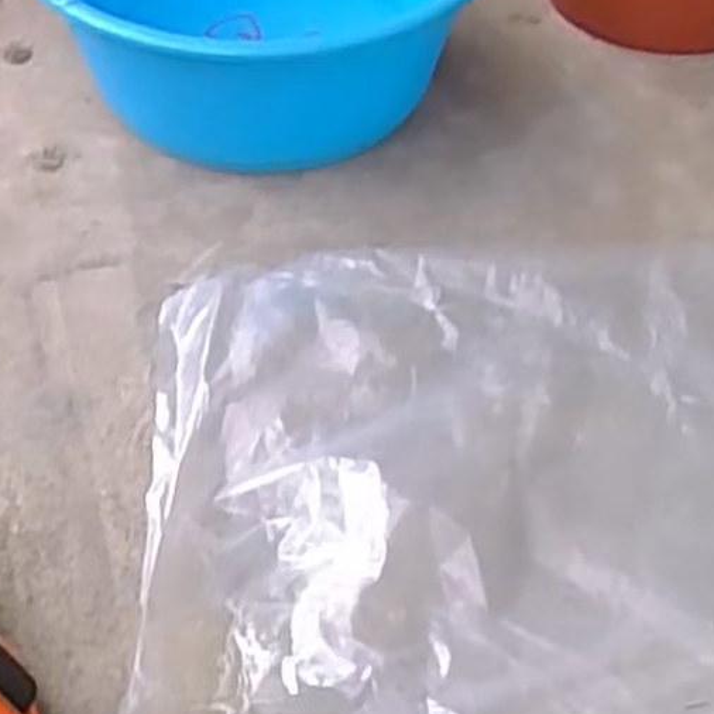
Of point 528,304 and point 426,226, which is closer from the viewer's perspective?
point 528,304

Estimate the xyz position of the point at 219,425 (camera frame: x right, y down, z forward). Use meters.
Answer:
(-0.072, 0.036, 0.565)

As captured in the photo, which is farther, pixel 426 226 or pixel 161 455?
pixel 426 226

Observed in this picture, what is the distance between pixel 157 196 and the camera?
28.03 inches

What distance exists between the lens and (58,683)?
0.488m

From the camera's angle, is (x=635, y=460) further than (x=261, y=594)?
Yes

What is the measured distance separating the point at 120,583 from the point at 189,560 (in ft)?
0.141

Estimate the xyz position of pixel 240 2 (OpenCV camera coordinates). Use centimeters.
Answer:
(-9.1, -27.6, 84.3)

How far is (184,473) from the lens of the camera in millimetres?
528

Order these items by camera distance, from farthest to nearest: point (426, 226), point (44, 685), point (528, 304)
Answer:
point (426, 226), point (528, 304), point (44, 685)

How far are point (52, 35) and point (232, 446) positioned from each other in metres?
0.424

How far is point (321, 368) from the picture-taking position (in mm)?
602

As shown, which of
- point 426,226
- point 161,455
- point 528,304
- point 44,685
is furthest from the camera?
point 426,226

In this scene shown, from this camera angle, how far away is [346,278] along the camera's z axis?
0.632 metres

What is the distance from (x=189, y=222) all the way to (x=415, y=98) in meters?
0.179

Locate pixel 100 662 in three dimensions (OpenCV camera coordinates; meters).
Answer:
(-0.118, 0.140, 0.495)

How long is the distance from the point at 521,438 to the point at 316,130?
250 mm

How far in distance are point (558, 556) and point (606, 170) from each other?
0.301 meters

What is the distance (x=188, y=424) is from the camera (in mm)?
548

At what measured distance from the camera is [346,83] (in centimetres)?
66.2

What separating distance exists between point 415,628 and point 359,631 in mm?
25

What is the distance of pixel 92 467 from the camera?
0.566 meters

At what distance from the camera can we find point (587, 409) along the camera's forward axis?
0.597 m
